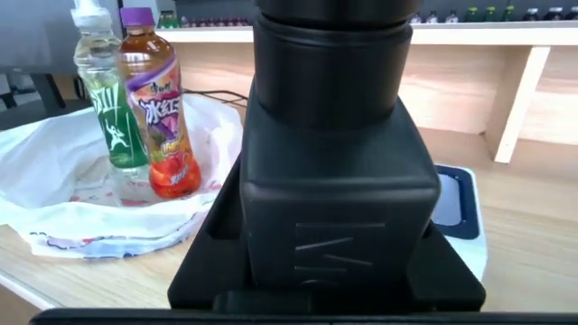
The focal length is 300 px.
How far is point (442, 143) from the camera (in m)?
0.49
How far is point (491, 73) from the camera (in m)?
0.46
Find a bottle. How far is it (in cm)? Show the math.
Pixel: (149, 69)
Edge pixels: (132, 107), (181, 94)
Apparent size = sqrt((181 - 132)**2 + (107 - 94)**2) = 51 px
Real size ~ 5.2 cm
Distance from the camera = focal length * real size / apparent size = 300 * 5.2 / 51 = 30.6 cm
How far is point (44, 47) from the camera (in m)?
0.63
